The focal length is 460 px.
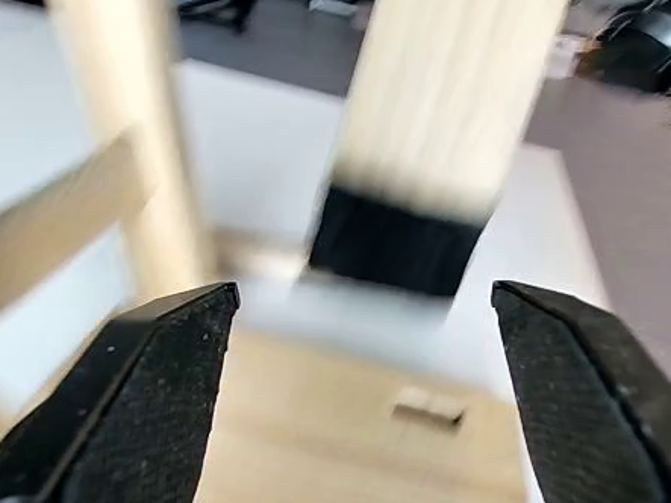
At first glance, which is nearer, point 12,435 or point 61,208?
point 12,435

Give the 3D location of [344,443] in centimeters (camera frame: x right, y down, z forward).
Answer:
(0.5, 9.4, 22.2)

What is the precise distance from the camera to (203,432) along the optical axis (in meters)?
0.084

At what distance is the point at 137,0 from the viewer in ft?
0.551

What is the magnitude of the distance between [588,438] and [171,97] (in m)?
0.186

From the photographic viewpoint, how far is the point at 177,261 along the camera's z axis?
0.220 m

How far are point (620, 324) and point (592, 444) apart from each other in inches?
0.76

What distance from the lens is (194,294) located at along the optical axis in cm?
9.2

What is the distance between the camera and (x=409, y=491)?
208 mm

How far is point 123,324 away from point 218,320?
0.082 feet

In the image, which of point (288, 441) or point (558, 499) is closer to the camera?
point (558, 499)

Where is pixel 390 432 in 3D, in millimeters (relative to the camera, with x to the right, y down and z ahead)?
(28, 92, 231)

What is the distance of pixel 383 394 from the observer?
0.250 m

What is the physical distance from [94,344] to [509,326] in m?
0.075

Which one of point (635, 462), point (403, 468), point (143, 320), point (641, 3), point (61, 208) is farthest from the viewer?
point (641, 3)

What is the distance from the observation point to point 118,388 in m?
0.059

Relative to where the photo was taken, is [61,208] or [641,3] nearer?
[61,208]

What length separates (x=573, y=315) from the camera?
0.236ft

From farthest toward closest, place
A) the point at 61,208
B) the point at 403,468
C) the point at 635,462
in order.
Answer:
the point at 403,468, the point at 61,208, the point at 635,462

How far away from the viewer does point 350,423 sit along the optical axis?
23.2 centimetres

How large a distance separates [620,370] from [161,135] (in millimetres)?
182

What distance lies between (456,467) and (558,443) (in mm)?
171

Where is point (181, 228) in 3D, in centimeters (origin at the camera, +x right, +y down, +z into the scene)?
(-7.0, -1.1, 21.1)
